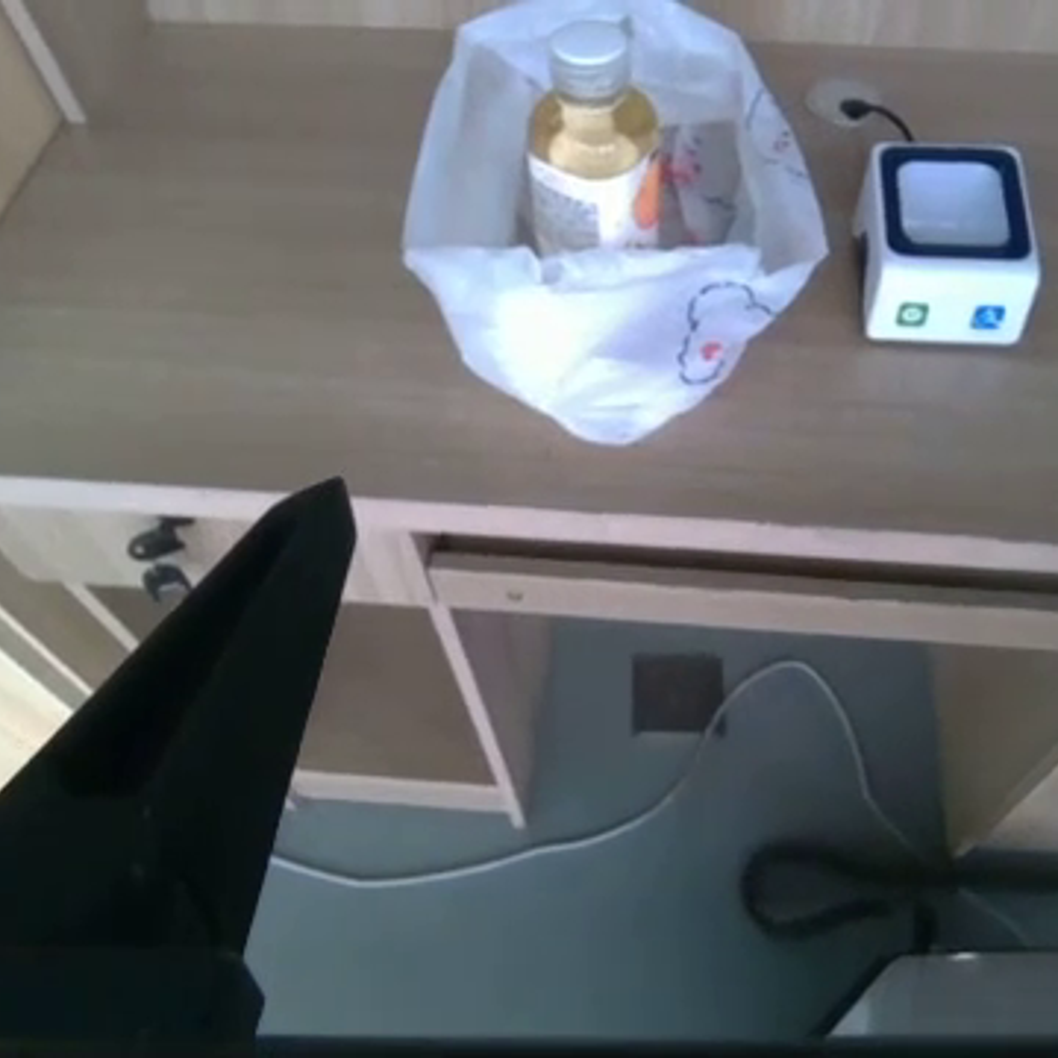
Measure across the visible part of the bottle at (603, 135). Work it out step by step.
Actual size ≈ 6.5 cm
Opposite edges: (531, 139), (658, 132)
Apparent size = √((658 − 531)² + (139 − 132)²) = 127 px
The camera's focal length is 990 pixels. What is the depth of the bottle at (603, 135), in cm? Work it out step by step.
Depth = focal length × actual size / apparent size = 990 × 6.5 / 127 = 50.7 cm
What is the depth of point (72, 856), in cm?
7.6
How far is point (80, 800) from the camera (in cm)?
8.1
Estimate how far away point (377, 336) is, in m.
0.614
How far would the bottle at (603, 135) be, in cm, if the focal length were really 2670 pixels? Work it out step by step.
Depth = focal length × actual size / apparent size = 2670 × 6.5 / 127 = 136.7 cm
